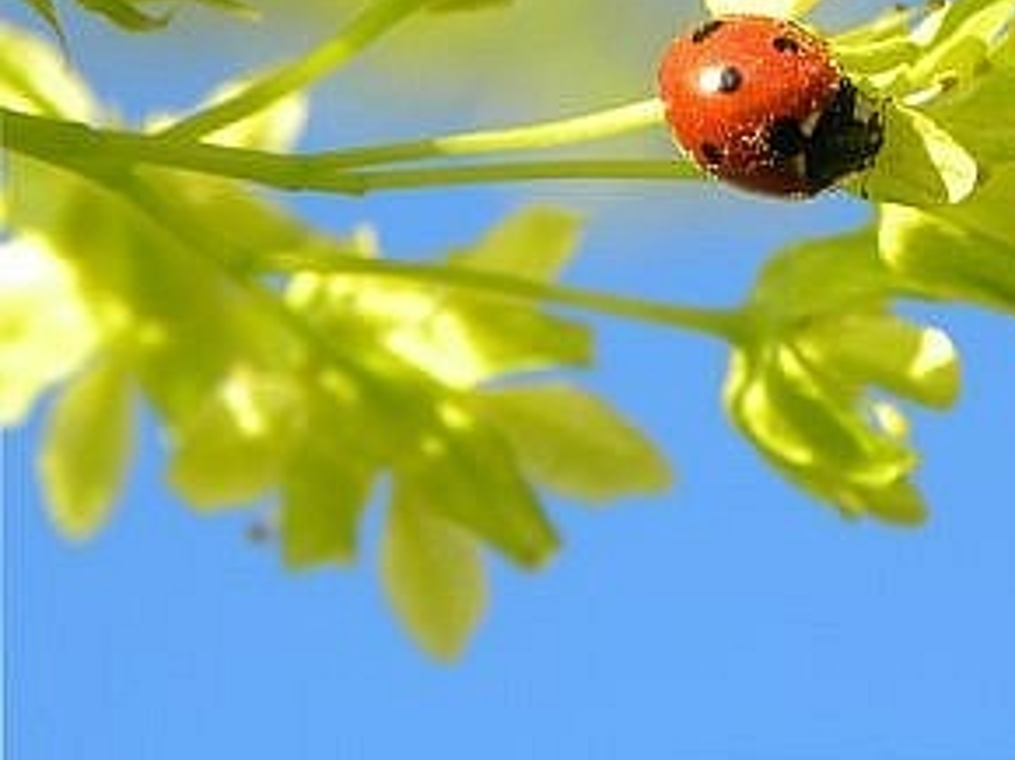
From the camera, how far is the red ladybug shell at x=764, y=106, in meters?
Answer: 0.146 meters
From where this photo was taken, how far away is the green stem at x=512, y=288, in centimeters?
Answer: 16.4 centimeters
